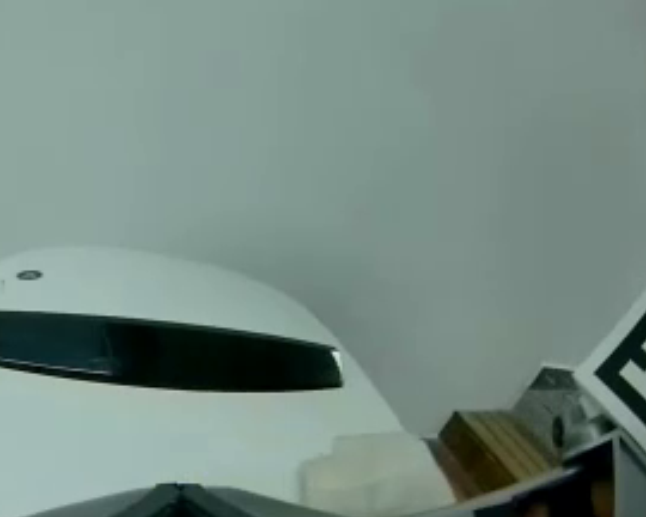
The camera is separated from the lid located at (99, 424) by 7 in.
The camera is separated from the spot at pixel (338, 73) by 22 in.
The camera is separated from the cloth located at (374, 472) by 7 in.
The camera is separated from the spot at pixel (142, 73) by 16 in.
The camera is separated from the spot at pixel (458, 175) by 29 in.
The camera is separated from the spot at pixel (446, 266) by 32 in.
